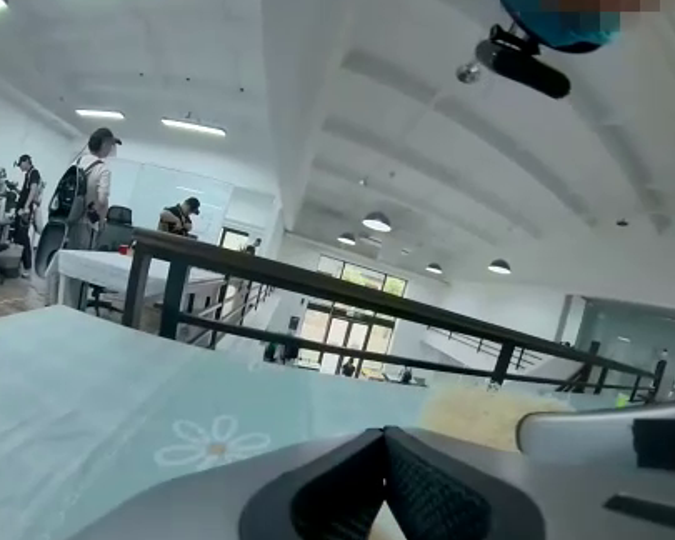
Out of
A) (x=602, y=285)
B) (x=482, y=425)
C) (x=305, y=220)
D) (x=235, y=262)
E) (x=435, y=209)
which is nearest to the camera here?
(x=482, y=425)

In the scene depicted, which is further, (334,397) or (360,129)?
(360,129)

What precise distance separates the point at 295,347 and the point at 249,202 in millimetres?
4710

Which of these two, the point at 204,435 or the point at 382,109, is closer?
the point at 204,435

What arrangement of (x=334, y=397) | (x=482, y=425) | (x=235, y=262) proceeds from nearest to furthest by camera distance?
(x=482, y=425) → (x=334, y=397) → (x=235, y=262)

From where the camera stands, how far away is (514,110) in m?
2.366

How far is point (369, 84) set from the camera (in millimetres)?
2911

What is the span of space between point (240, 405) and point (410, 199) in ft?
18.026

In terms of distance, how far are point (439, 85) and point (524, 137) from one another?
1341 millimetres

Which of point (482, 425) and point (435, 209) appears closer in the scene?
point (482, 425)

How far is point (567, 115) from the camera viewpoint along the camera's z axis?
1971mm

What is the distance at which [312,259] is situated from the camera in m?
6.669

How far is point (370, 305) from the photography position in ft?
2.533

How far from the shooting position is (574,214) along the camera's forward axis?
3470 mm

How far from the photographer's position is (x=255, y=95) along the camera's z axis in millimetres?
3671

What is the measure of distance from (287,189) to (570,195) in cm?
477.2

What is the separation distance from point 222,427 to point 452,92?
3.614m

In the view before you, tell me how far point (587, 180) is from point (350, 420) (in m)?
4.683

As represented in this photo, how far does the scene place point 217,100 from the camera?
3.787 meters

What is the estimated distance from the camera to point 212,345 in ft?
6.034

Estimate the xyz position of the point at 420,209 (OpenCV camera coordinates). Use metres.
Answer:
(1.854, -1.430, 5.484)

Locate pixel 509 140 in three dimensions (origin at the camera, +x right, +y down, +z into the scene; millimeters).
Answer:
(2283, -1906, 2854)

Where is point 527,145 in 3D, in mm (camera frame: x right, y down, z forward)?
(2540, -1858, 2767)
